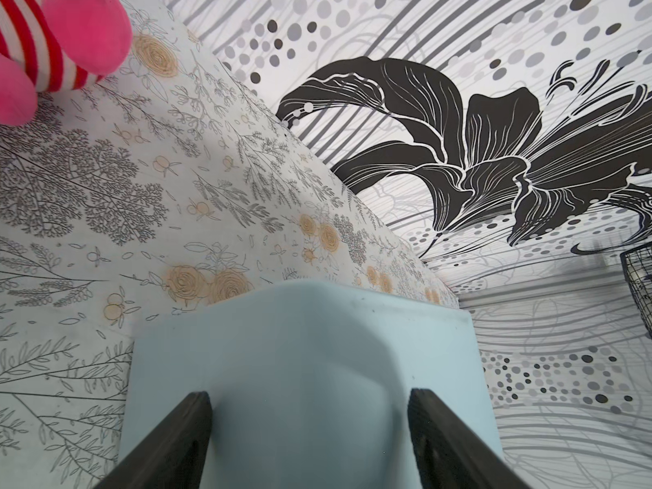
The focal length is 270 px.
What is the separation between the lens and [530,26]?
0.294m

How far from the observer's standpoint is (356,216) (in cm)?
45.6

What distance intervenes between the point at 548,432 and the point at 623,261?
344 millimetres

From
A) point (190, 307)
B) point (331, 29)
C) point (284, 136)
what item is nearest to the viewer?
point (190, 307)

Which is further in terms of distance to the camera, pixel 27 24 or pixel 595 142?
pixel 595 142

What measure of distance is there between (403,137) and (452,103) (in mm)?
68

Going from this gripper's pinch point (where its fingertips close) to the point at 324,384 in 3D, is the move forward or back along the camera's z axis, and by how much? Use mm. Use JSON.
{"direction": "back", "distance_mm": 19}

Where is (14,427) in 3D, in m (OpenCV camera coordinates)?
(-0.159, 0.087, 0.128)

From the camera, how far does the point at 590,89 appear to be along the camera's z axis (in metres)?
0.341

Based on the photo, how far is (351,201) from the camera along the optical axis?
454 mm

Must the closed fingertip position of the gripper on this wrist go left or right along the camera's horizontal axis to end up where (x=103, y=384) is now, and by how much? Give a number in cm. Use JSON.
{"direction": "left", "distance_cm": 13.0}

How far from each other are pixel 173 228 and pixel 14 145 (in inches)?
3.99

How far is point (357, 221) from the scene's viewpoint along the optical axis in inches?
17.90

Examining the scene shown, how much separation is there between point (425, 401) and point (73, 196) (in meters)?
0.229

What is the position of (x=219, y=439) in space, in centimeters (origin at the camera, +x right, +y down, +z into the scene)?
(-3.4, 5.8, 8.5)

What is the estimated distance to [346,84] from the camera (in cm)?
34.0

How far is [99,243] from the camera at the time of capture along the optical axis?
0.577 feet

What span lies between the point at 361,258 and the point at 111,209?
32.6cm

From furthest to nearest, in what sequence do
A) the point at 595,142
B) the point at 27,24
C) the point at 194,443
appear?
the point at 595,142 > the point at 27,24 > the point at 194,443

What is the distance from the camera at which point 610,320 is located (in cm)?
60.2

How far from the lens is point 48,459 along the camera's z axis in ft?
0.440

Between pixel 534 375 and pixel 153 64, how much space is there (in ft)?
2.774

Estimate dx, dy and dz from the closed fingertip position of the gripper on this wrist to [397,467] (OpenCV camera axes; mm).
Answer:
(29, 14, -7)

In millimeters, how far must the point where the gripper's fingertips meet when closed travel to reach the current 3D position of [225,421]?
27

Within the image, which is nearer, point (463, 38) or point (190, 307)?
point (190, 307)

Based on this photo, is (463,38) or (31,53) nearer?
(31,53)

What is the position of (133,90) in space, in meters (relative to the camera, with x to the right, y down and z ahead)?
(-0.164, -0.122, 0.222)
